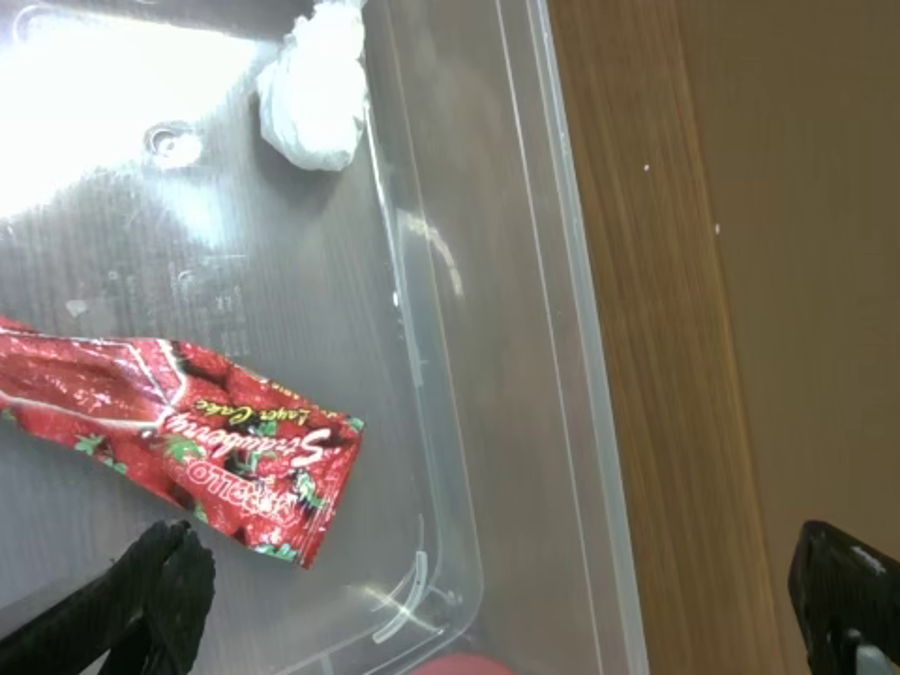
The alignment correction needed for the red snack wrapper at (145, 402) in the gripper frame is 11.3cm left and 3.0cm down.
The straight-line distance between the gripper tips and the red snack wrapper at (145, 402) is 14.9cm.
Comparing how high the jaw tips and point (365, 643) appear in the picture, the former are higher.
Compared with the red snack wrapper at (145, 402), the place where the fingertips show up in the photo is lower.
